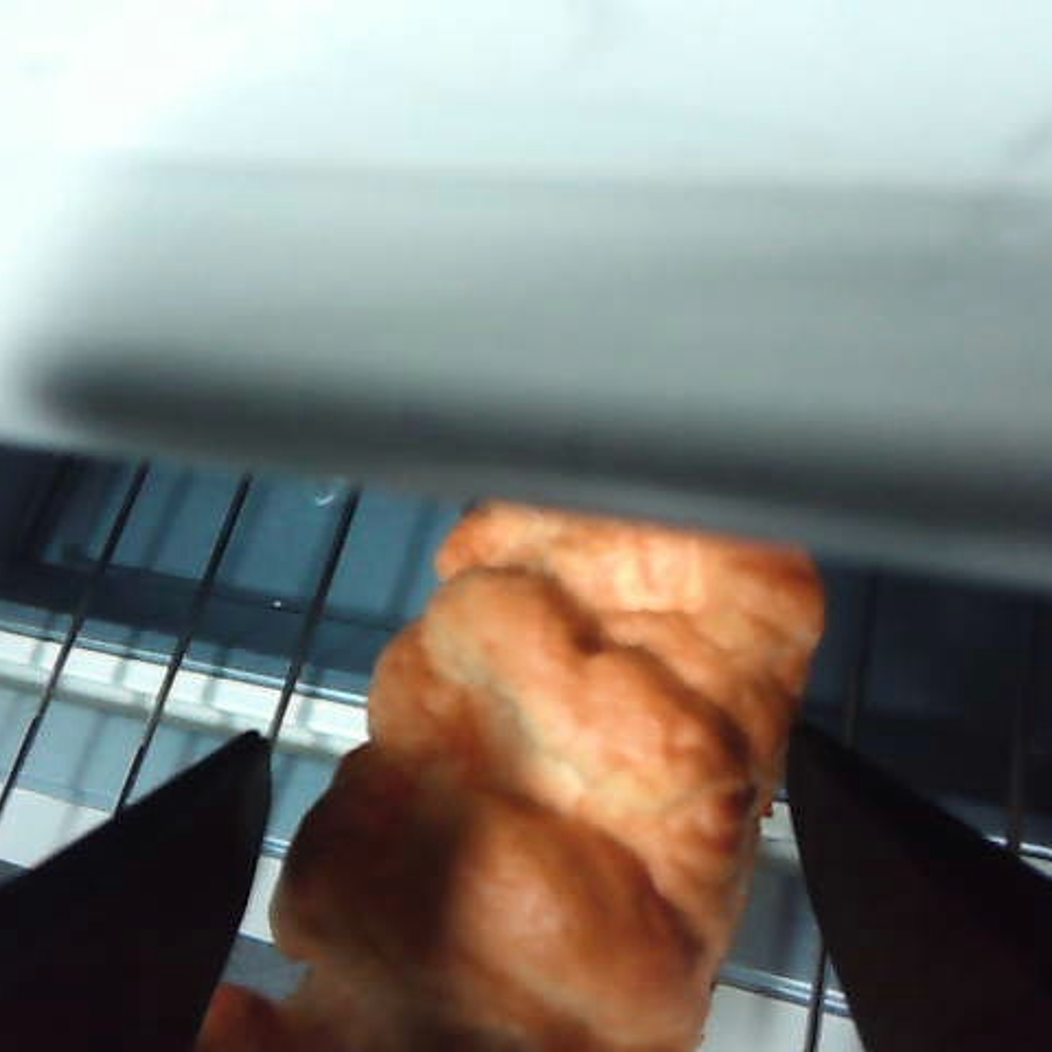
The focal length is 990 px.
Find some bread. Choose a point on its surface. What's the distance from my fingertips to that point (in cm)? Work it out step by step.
Where the fingertips would meet: at (533, 760), depth ≈ 12.3 cm
Bread: at (516, 875), depth ≈ 9.0 cm
Forward = object depth − fingertip depth = 9.0 − 12.3 = -3.3 cm
Right of the fingertips ≈ -0.2 cm
Down from the fingertips ≈ 0.3 cm
Total distance = √(forward² + right² + down²) = √((-3.3)² + (-0.2)² + 0.3²) = 3.3 cm
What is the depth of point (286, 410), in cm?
7.0
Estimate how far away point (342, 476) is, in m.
0.08
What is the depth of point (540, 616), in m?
0.10
